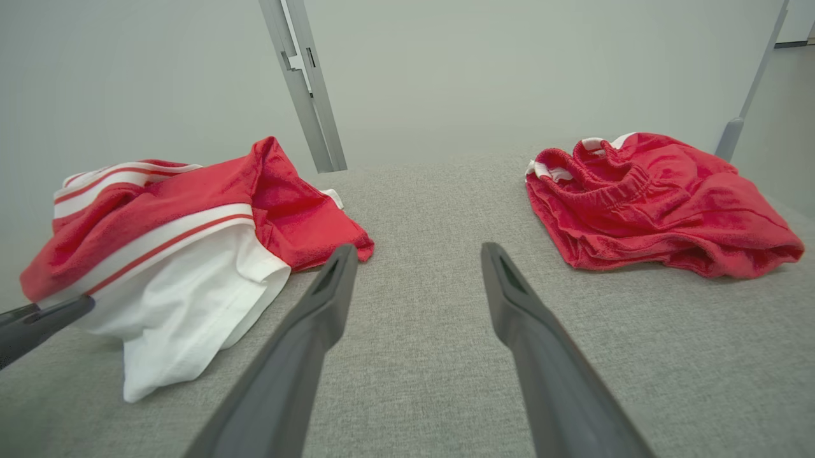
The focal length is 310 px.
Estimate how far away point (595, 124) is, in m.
0.706
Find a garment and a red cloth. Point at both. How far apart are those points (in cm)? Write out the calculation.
Garment: at (182, 239), depth ≈ 20.1 cm
Red cloth: at (644, 201), depth ≈ 21.4 cm
Gap in the image plane ≈ 31.1 cm
Depth gap = 21.4 - 20.1 = 1.3 cm
Total distance = √(gap in the image plane² + depth gap²) = √(31.1² + 1.3²) = 31.1 cm
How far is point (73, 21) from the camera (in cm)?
56.4
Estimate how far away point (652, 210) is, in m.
0.206
